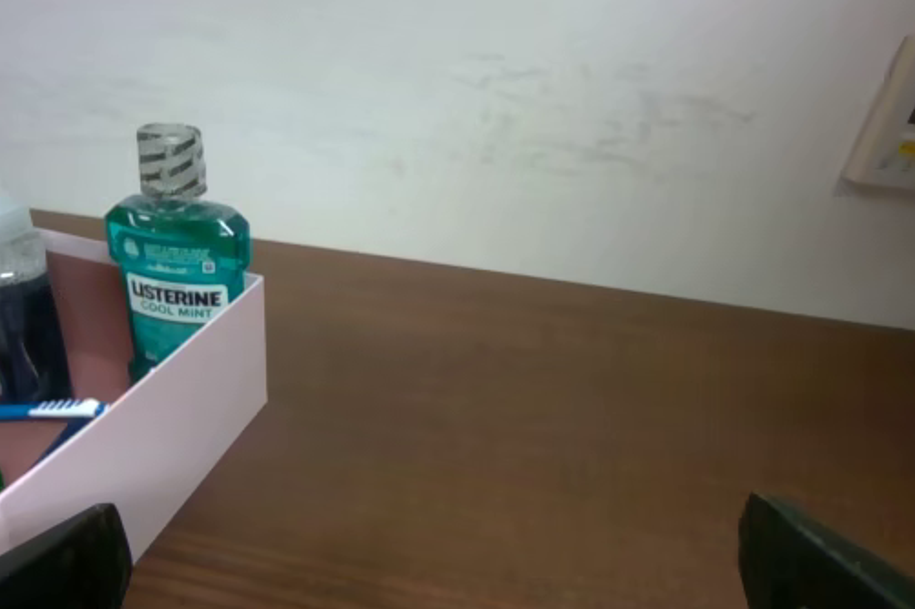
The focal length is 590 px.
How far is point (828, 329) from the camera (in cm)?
58.4
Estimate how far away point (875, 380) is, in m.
0.499
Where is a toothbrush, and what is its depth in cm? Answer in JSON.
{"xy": [71, 409], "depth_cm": 34.5}
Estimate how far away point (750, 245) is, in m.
0.583
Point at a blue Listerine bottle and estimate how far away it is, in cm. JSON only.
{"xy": [181, 236], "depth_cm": 31.0}
